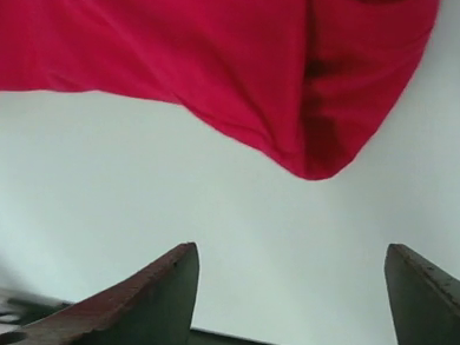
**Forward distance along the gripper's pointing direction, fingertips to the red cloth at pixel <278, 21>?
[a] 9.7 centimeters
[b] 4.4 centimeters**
[a]

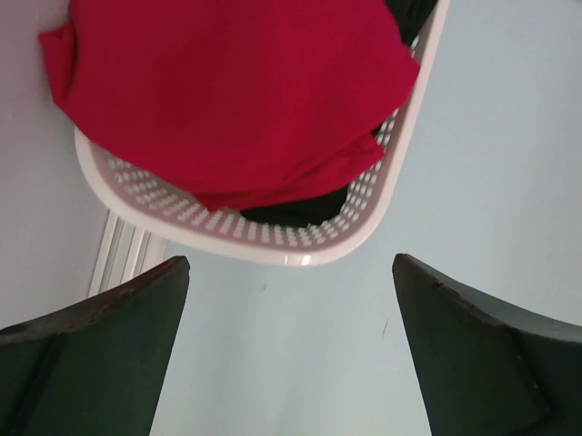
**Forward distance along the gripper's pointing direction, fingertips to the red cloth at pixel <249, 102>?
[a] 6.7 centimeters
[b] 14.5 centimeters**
[b]

